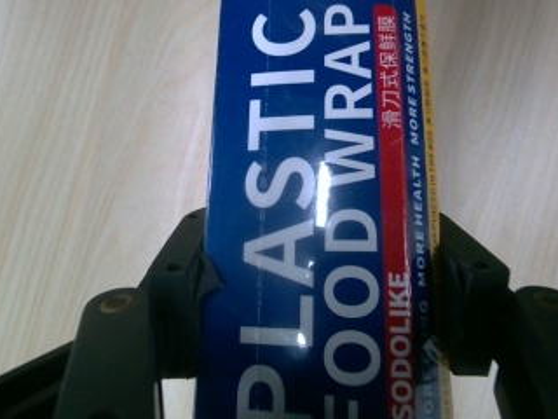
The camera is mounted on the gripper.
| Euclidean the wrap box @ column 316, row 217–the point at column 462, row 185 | 17.7 centimeters |
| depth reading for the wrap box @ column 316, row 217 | 7.9 centimeters |
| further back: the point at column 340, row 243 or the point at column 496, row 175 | the point at column 496, row 175 |
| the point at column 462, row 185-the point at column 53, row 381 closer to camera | the point at column 53, row 381 |
